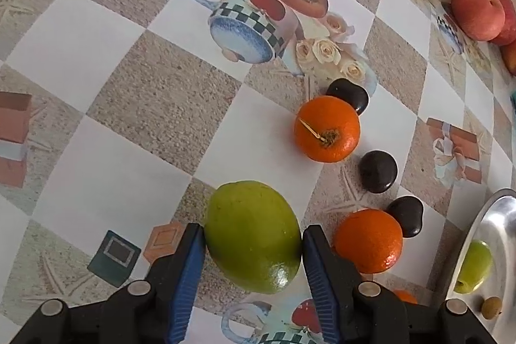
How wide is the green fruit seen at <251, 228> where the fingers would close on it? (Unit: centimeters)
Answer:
About 3.7 centimeters.
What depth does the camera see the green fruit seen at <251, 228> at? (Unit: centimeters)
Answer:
About 10.6 centimeters.
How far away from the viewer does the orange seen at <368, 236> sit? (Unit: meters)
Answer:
About 0.148 meters.
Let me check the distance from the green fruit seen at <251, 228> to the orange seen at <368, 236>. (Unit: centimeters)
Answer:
About 7.8 centimeters.
